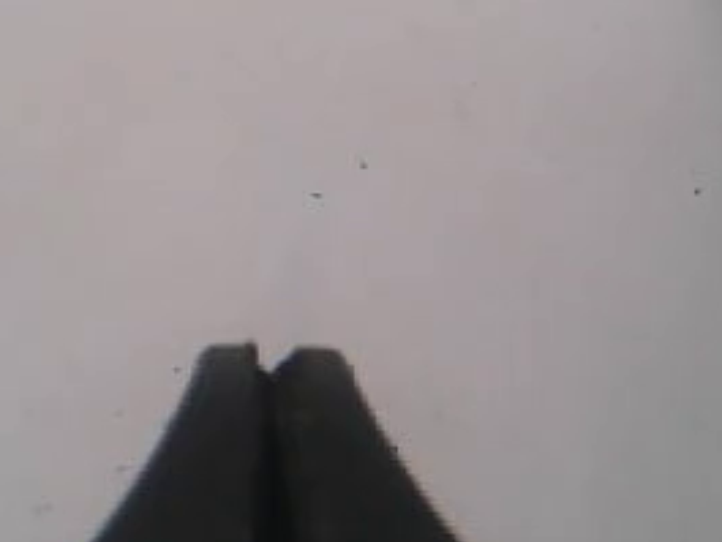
the spot at (254, 25) z-depth (cm) = 36.8
the spot at (205, 488) z-depth (cm) = 9.2
the spot at (331, 126) z-depth (cm) = 34.0
the spot at (243, 418) z-depth (cm) = 10.2
the spot at (548, 295) z-depth (cm) = 30.2
